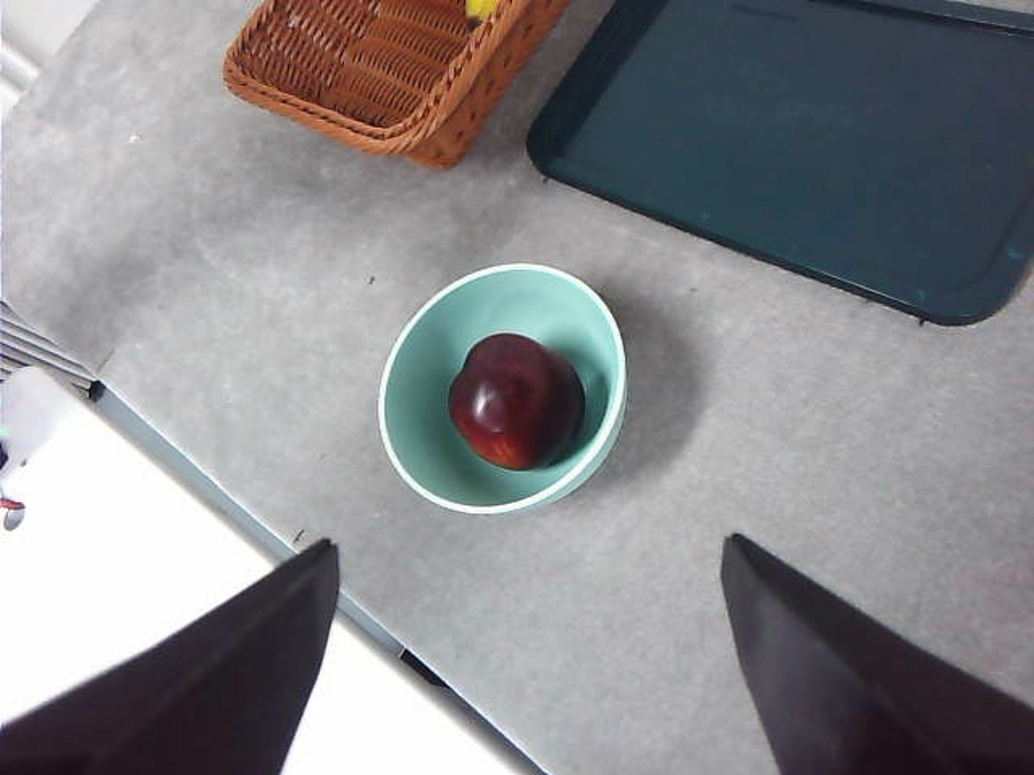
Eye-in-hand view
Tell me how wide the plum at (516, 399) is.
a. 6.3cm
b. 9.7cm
a. 6.3cm

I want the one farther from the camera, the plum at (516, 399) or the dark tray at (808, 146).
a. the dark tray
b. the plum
a. the dark tray

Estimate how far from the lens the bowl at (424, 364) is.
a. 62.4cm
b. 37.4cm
b. 37.4cm

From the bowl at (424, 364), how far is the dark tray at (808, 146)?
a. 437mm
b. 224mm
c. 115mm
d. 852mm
b. 224mm

